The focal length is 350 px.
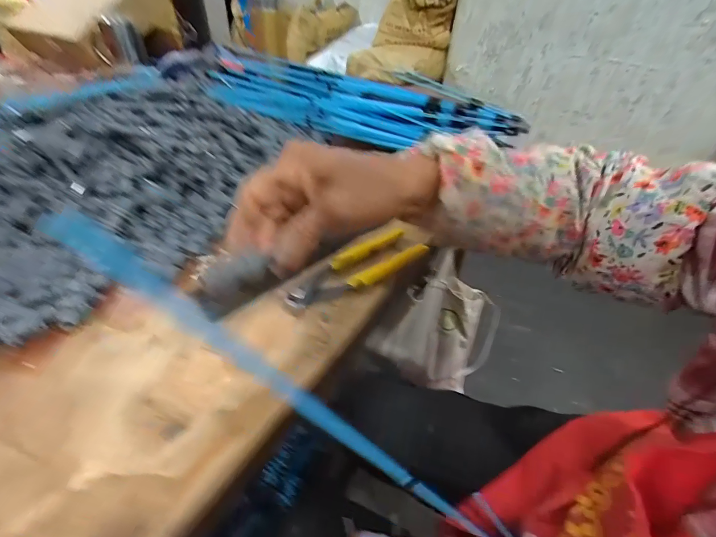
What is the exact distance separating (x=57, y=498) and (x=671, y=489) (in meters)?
0.369

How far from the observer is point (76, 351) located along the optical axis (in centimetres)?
28.7

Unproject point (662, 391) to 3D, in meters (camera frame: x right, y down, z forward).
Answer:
(0.931, 0.375, 1.067)

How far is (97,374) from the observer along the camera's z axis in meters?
0.274

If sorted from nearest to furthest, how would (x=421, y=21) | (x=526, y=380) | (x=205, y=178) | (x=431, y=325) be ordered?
(x=205, y=178) < (x=431, y=325) < (x=526, y=380) < (x=421, y=21)

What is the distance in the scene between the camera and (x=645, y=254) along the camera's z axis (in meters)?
0.252

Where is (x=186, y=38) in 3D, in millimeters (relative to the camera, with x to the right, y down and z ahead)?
(-377, -506, 766)

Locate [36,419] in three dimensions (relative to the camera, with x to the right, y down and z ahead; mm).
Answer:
(-226, 106, 245)

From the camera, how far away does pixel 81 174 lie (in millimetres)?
396

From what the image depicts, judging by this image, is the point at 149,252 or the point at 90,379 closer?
the point at 90,379

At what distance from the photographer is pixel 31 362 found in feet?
0.905

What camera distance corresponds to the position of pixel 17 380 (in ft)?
0.868

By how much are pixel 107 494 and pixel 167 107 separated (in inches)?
17.70

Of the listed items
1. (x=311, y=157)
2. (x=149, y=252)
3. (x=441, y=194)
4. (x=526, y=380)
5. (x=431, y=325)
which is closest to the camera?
(x=311, y=157)

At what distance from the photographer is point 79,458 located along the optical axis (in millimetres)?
229

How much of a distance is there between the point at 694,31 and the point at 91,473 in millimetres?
2587

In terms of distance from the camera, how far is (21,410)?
249 millimetres

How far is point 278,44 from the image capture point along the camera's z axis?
24.50 inches

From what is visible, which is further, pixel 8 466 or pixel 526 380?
pixel 526 380

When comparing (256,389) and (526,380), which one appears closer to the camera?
(256,389)

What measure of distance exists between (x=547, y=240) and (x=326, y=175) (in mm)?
203

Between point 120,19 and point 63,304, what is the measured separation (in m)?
0.783

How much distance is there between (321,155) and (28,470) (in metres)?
0.273
